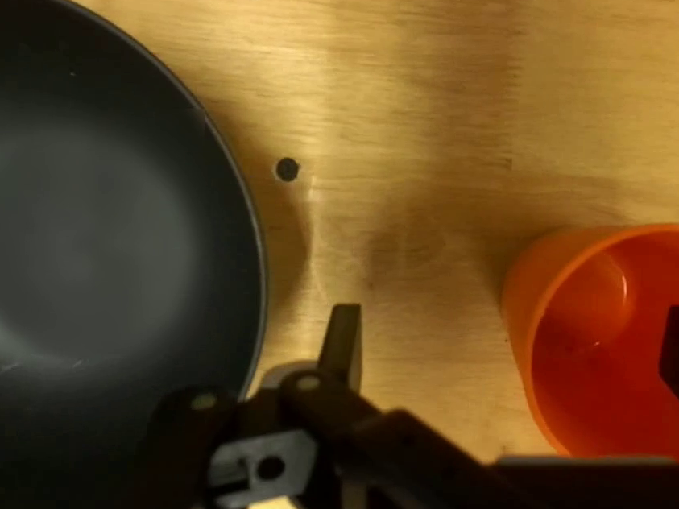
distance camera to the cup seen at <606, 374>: 221mm.
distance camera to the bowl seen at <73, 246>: 250mm.
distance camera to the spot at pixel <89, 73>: 212mm.
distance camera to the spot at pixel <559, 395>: 209mm.
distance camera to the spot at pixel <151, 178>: 243mm.
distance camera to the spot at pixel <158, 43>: 236mm.
